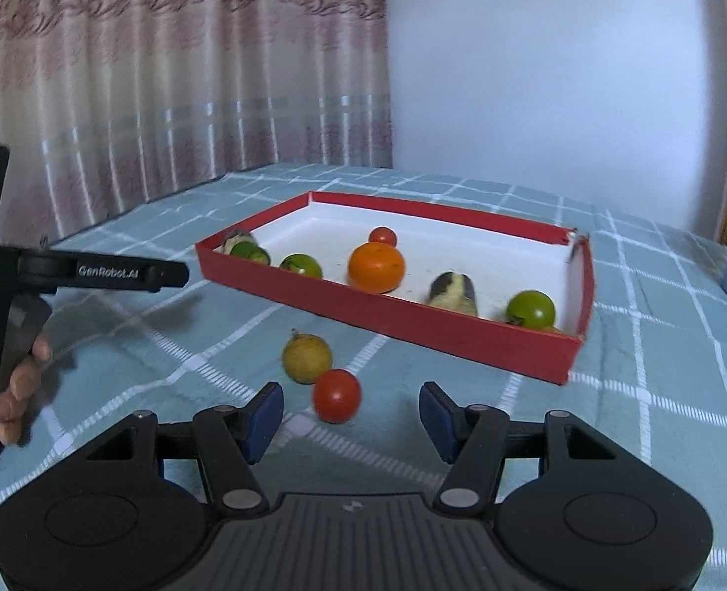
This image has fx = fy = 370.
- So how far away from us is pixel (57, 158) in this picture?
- 672 millimetres
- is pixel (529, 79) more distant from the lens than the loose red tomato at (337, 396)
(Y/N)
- Y
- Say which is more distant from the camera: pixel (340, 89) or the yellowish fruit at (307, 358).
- pixel (340, 89)
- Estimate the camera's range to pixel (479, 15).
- 906 millimetres
